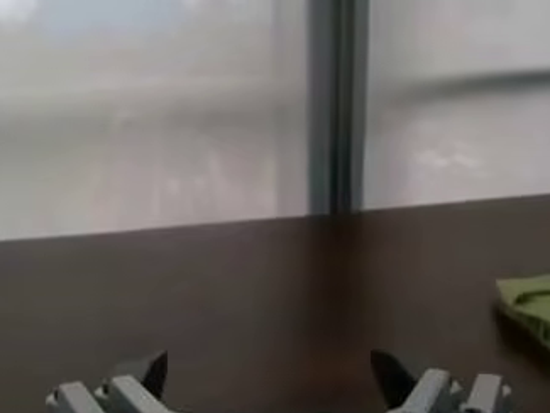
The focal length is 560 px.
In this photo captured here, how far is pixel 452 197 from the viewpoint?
3.269 feet

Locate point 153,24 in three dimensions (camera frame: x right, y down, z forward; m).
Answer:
(-0.181, -0.269, 0.828)

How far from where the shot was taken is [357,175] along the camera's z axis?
3.124 feet

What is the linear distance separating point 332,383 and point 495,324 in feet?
0.566

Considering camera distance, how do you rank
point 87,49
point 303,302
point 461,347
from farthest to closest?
point 87,49, point 303,302, point 461,347

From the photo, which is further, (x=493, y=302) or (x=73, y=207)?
(x=73, y=207)

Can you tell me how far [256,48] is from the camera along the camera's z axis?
2.848ft

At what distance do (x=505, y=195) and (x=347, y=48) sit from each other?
0.389 meters

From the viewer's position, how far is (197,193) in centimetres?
92.0

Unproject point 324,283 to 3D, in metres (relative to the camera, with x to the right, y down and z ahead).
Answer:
(0.051, 0.081, 0.589)

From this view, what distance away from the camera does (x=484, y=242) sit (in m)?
0.658

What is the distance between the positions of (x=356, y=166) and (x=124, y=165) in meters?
0.382

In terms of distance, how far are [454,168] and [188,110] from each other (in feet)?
1.531

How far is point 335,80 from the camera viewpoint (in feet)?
2.965

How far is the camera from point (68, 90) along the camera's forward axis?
831 mm

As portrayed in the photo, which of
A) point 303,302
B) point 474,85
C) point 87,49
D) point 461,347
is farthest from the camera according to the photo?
point 474,85

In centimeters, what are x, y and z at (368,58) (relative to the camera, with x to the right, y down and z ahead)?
(14.7, -23.5, 90.5)

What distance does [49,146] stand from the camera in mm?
848

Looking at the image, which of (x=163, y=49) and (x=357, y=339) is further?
(x=163, y=49)

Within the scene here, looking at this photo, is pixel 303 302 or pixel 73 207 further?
pixel 73 207

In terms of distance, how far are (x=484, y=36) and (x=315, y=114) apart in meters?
0.296

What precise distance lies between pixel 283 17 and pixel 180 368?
0.590m

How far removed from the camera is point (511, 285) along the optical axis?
0.533 m
